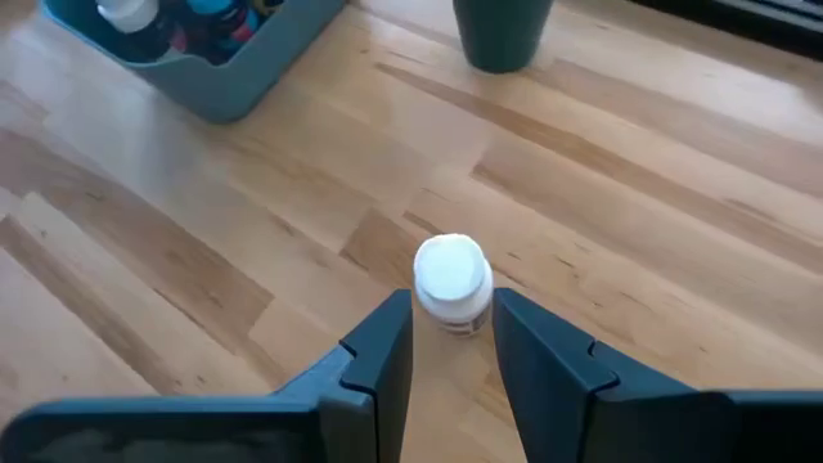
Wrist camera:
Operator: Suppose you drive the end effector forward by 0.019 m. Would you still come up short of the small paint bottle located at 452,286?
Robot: Yes.
